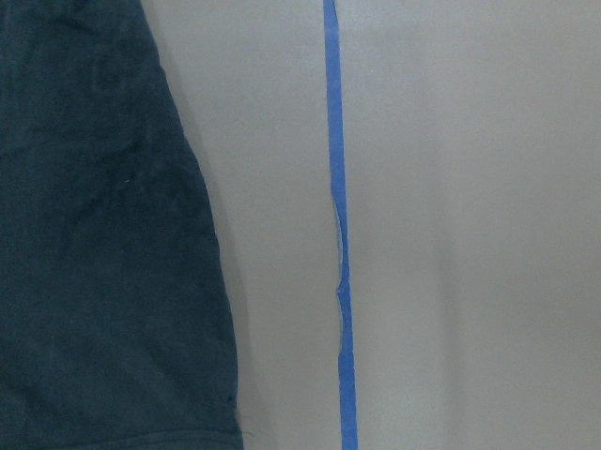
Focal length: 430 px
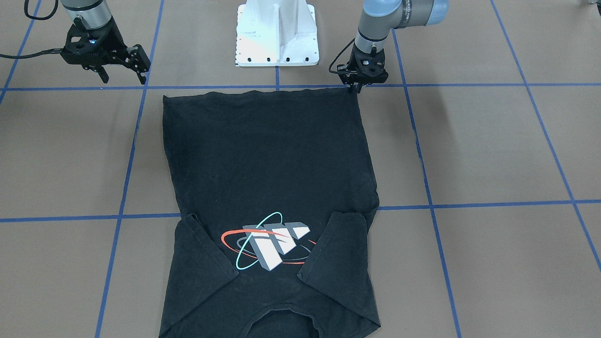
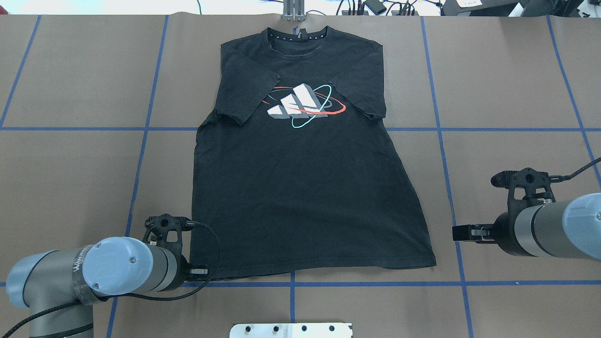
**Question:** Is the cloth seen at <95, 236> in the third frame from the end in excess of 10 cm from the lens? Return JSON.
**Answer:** {"estimate": true}

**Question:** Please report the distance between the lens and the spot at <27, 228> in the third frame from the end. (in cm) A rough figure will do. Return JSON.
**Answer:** {"estimate_cm": 28}

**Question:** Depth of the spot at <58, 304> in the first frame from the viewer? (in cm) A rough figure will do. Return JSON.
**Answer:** {"estimate_cm": 27}

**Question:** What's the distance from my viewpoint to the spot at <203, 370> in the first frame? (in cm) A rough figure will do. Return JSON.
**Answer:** {"estimate_cm": 26}

